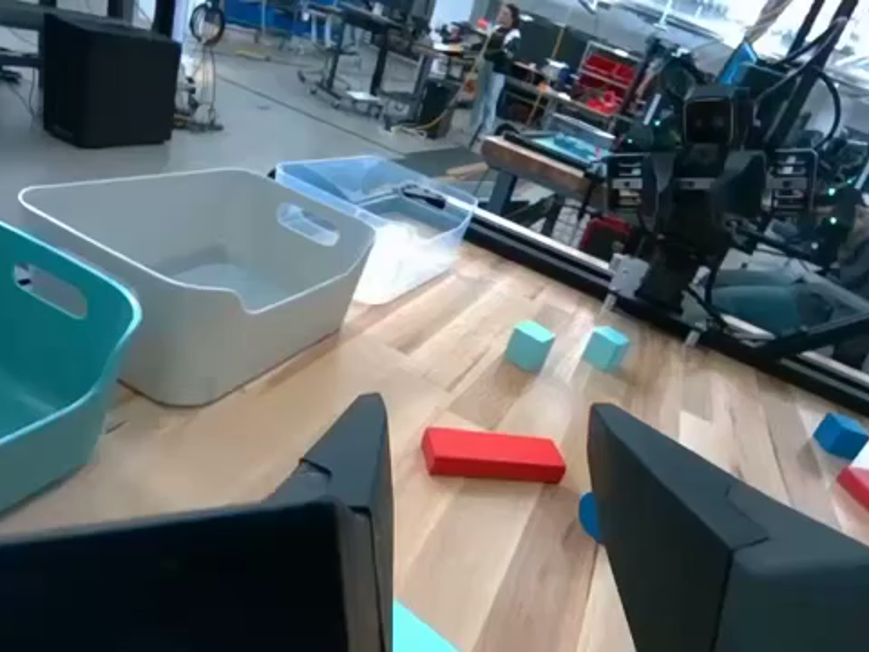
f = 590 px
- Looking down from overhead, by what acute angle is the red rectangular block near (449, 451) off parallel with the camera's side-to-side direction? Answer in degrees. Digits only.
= 9
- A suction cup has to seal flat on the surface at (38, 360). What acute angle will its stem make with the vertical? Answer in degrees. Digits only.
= 80
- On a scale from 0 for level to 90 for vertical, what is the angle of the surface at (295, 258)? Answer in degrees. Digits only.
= 81
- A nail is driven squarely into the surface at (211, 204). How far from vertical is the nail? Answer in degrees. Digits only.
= 86
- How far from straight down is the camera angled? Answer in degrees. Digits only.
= 64
